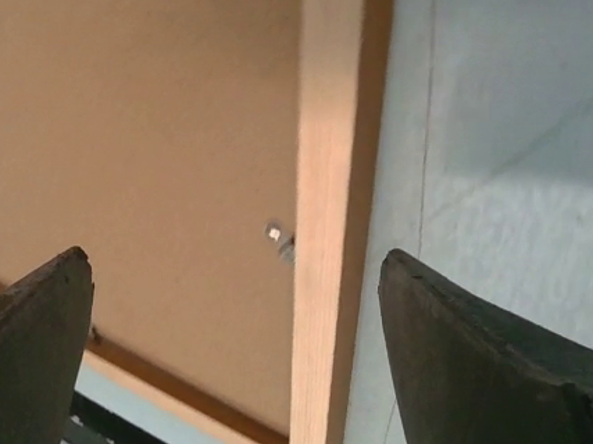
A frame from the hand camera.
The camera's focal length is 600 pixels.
**Could you figure out which of pixel (349, 88) and pixel (192, 418) is farther away? Format: JSON**
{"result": "pixel (192, 418)"}

**Say which is nearer to the lens: pixel (578, 115) or pixel (232, 135). Format: JSON**
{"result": "pixel (578, 115)"}

**Could you estimate how far pixel (261, 57) is from the camera? Use centimetres. A rough figure will do. Format: JSON**
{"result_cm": 16}

**Estimate the camera's range to pixel (443, 83). Use centimetres. A rough figure will do. Format: JSON**
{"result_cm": 15}

**Depth of pixel (517, 68) from the viewer? Use centimetres. A rough figure will do. Format: JSON**
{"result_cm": 14}

